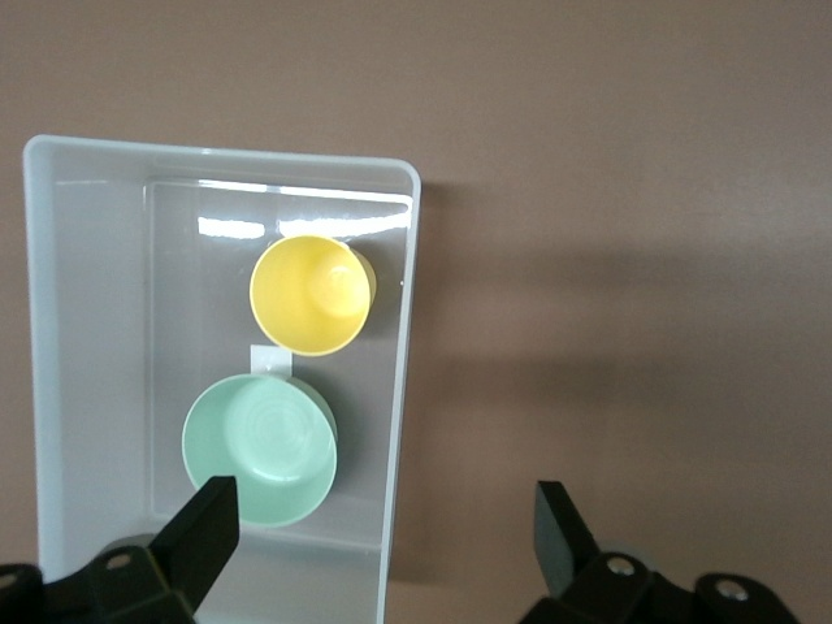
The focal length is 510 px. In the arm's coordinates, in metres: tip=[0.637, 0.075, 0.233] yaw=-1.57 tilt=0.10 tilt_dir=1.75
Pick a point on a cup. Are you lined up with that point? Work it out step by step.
Cup: at (264, 429)
Spot straight below the gripper: (436, 364)
Error right in the image ≈ -0.145 m
Error up in the image ≈ -0.055 m
Image right, in the arm's axes = (cos(yaw), sin(yaw)) = (cos(-1.57), sin(-1.57)) = (0.001, -1.000)
Image up, in the arm's axes = (-sin(yaw), cos(yaw)) = (1.000, 0.001)
Move = error right · image right + error up · image up = -0.145 · (0.001, -1.000) + (-0.055) · (1.000, 0.001) = (-0.055, 0.145) m
Target = tip + move = (0.637, 0.075) + (-0.055, 0.145) = (0.582, 0.220) m
Distance to move = √((-0.055)² + 0.145²) = 0.155 m
Lined up (within 0.02 m)? 0.155 ≥ 0.02, so no
